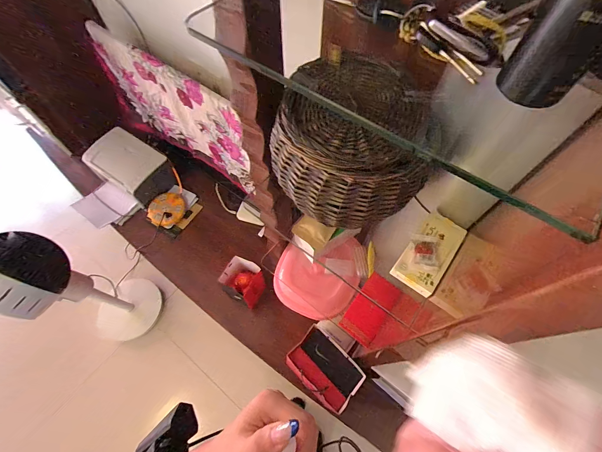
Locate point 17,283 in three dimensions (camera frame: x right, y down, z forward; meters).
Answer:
(-0.757, 0.153, 0.764)

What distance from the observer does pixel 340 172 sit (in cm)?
39.1

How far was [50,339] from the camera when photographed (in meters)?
1.058

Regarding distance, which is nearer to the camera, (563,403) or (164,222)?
(563,403)

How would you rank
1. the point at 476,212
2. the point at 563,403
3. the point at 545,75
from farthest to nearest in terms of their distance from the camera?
the point at 476,212
the point at 545,75
the point at 563,403

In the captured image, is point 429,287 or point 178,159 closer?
point 429,287

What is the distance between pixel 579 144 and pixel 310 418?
40.0cm

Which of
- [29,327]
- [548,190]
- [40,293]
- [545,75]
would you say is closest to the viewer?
[545,75]

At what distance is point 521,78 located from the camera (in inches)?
8.48

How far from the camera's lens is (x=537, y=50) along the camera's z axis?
199 millimetres

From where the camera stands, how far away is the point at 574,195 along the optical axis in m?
0.327

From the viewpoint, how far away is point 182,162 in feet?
3.980

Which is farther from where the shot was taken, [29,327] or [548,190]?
[29,327]

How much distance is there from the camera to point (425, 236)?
0.485 meters

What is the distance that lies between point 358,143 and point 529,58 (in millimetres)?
219

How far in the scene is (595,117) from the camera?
0.296 meters

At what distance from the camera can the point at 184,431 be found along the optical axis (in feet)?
1.003

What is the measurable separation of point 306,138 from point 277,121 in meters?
0.062

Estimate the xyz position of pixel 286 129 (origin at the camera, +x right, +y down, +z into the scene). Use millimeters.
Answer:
(-20, -141, 413)

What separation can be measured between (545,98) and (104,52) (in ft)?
3.681

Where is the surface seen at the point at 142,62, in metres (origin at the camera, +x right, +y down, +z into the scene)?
(-0.458, -0.475, 0.826)

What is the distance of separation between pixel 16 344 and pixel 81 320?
19.1 cm

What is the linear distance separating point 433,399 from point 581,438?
0.274 feet
